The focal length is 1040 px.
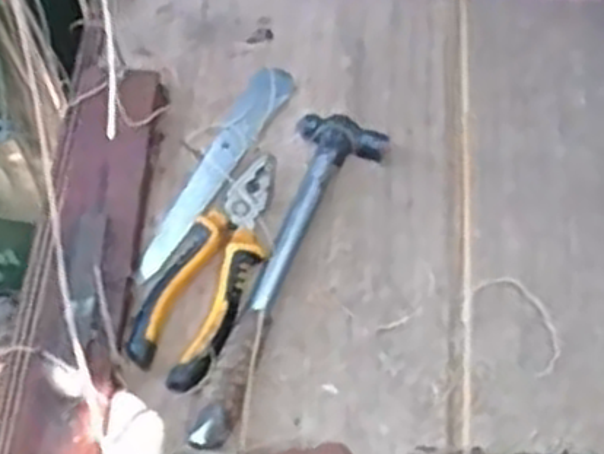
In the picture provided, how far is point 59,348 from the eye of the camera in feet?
2.03

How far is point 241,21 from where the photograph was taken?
2.446 ft

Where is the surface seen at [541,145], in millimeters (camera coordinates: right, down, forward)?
(163, -55, 705)

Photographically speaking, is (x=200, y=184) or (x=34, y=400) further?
(x=200, y=184)

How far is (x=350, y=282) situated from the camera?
25.72 inches

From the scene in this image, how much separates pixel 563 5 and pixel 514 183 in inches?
6.08

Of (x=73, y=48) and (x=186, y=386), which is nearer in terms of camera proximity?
(x=186, y=386)

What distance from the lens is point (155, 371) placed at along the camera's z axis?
0.63 metres

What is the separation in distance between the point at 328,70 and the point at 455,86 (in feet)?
0.29

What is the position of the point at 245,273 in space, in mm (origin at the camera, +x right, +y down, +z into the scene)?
(-35, 29, 650)

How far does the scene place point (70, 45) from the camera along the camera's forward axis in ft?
2.47

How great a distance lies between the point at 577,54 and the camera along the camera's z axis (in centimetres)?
73.7

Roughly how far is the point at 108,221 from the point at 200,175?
73 millimetres

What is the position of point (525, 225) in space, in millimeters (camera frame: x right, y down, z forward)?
(145, -1, 674)

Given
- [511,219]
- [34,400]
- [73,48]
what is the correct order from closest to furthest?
[34,400] < [511,219] < [73,48]

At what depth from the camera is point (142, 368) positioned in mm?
626

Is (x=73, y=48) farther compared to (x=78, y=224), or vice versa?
(x=73, y=48)

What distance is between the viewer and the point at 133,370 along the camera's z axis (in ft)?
2.05

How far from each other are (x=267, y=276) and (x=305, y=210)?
0.169 feet

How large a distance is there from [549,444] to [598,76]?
268mm

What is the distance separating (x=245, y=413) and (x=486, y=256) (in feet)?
0.60

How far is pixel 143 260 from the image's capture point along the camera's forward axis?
2.149 ft

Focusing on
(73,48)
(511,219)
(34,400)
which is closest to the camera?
(34,400)
